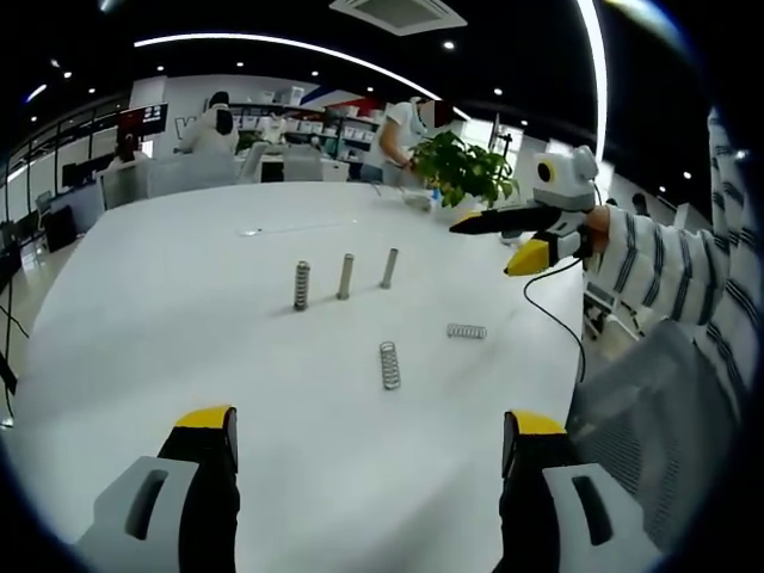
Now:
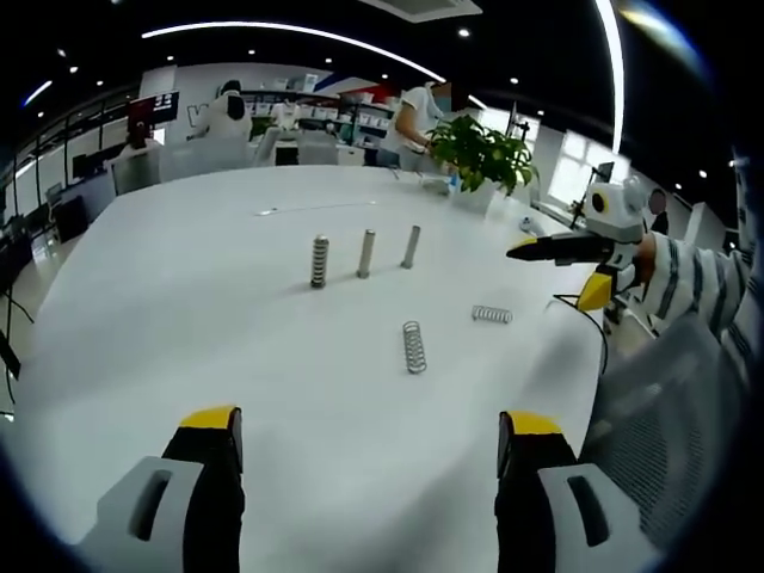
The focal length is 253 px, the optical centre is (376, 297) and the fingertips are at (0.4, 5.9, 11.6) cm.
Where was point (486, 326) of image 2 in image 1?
[461, 343]
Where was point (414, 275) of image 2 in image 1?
[393, 295]
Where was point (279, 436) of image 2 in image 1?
[270, 449]
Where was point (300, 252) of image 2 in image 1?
[283, 274]
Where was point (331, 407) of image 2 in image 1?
[315, 424]
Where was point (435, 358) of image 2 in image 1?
[411, 376]
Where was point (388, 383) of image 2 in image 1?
[367, 401]
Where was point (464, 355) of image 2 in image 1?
[439, 372]
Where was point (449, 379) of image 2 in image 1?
[426, 396]
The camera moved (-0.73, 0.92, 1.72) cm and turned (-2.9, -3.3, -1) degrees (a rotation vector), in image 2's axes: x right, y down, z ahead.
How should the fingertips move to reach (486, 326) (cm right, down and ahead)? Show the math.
Same point in image 1: (461, 343)
Lens distortion: too large to triangulate
Depth by eye ~ 27.1 cm
Right of the camera ~ 12.7 cm
Down from the camera ~ 3.3 cm
From the fingertips = (right, down, depth) - fingertips = (12.7, 3.3, 27.1) - (0.4, 5.9, 11.6) = (12.3, -2.6, 15.5) cm
If I closed now, would that point be between the fingertips? no
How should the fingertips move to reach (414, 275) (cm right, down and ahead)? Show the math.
Same point in image 1: (393, 295)
Lens distortion: small
Corrected for the turn = (393, 295) rotated by (2.9, 3.3, 1) degrees = (408, 283)
Shift in y = 283 - 275 = 8 px, too small to triangulate
Depth by eye ~ 33.6 cm
Right of the camera ~ 5.2 cm
Down from the camera ~ -3.0 cm
From the fingertips = (right, down, depth) - fingertips = (5.2, -3.0, 33.6) - (0.4, 5.9, 11.6) = (4.8, -8.9, 22.0) cm
If I closed now, would that point be between the fingertips? no
